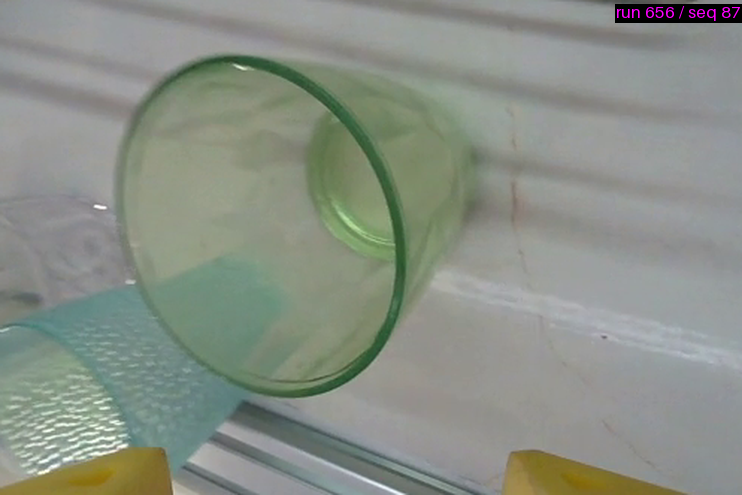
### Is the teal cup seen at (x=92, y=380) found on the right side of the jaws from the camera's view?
no

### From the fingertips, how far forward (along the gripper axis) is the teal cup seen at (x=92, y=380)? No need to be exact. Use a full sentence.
Ignoring sideways offset, the teal cup seen at (x=92, y=380) is ahead of the fingertips along the gripper's axis by 9 centimetres.

